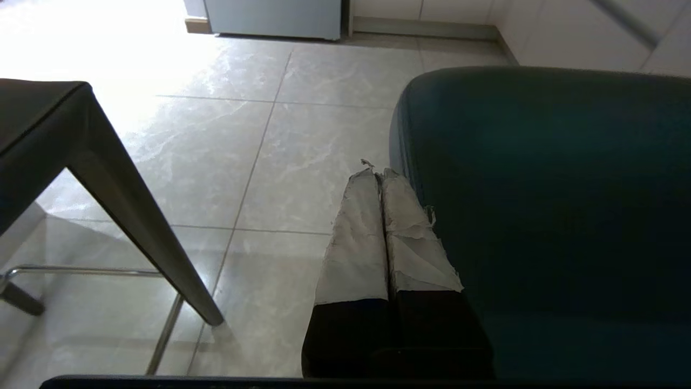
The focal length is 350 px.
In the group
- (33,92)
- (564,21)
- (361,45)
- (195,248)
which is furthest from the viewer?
(361,45)

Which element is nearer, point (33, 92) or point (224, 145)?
point (33, 92)

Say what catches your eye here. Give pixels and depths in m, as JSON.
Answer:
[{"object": "dark grey stool", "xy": [38, 124], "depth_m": 0.291}, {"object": "tiled floor", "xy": [302, 135], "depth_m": 1.192}]

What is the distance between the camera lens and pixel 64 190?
0.991 meters

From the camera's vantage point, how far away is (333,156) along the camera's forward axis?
1.128 m

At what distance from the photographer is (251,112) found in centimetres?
128.2

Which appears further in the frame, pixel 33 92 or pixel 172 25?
pixel 172 25

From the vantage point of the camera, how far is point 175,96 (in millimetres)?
1334

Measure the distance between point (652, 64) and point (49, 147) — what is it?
3.570 ft

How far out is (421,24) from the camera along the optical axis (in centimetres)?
167.3

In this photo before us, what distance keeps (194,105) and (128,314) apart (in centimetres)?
81.8

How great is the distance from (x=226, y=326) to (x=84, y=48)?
5.175 ft

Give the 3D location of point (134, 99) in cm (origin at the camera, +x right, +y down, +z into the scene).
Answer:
(-80.7, -38.1, 132.2)

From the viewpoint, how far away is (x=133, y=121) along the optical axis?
1228 mm

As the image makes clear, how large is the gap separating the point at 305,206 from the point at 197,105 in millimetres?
656

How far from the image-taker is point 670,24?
0.742 metres

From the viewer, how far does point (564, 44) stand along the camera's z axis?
111.1 cm

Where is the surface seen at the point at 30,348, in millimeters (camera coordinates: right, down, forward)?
(-639, 300, 703)
